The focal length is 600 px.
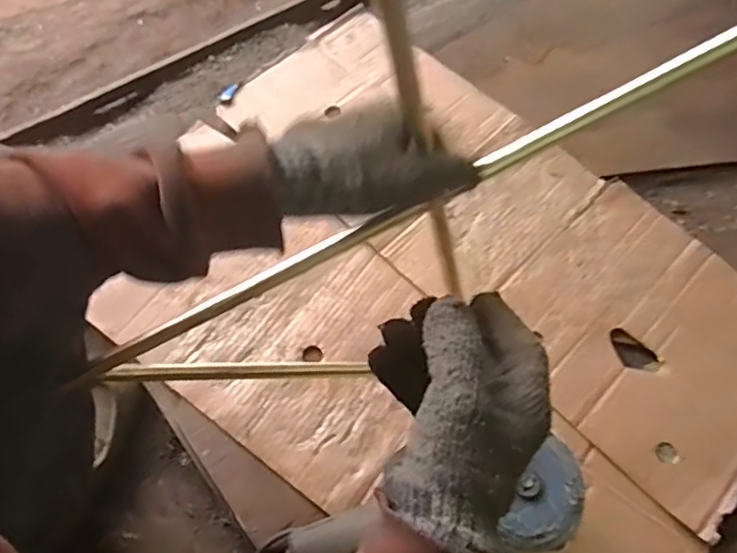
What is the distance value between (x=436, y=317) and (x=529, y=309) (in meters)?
0.464

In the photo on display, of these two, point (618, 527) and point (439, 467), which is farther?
point (618, 527)

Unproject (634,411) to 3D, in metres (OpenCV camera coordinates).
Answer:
(0.308, 0.159, 0.743)

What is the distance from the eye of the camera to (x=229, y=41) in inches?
37.45

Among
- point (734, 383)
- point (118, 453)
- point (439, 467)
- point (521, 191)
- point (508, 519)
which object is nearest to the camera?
point (439, 467)

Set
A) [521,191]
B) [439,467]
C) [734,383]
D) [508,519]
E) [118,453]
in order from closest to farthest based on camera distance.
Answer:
1. [439,467]
2. [508,519]
3. [118,453]
4. [734,383]
5. [521,191]

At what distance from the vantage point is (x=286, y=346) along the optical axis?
740mm

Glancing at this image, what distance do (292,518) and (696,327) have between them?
0.545m

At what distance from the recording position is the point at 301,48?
0.944 meters

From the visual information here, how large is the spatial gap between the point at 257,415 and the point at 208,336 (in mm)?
115

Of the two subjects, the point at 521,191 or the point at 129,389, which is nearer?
the point at 129,389

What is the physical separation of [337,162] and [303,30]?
71.1 cm

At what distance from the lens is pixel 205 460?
674mm

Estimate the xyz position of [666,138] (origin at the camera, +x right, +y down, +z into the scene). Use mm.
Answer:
(448, -211, 953)

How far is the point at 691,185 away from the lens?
90.4cm

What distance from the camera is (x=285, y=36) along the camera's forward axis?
97.4 centimetres

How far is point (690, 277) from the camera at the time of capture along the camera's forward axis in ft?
2.683

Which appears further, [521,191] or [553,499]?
[521,191]

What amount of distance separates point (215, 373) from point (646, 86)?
0.420m

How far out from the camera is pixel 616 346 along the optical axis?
30.69 inches

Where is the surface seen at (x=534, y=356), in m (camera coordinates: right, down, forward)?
(0.097, 0.048, 0.372)

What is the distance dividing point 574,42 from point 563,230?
0.345 metres

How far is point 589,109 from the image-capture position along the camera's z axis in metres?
0.434
